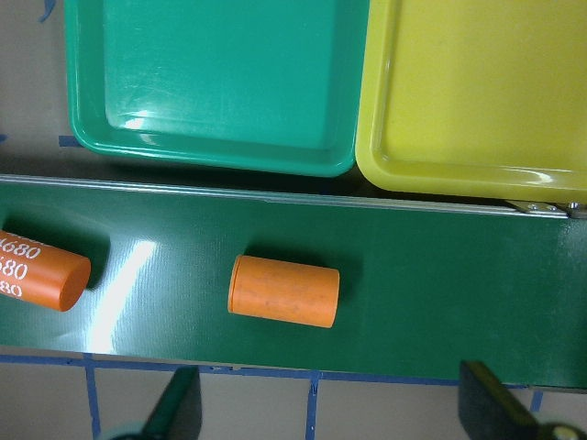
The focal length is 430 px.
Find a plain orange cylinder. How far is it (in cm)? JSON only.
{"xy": [271, 289], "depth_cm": 31.4}
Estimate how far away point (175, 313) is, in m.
0.36
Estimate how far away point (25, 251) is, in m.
0.32
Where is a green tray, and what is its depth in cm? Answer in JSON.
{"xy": [221, 82], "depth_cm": 37.3}
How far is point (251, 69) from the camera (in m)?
0.37
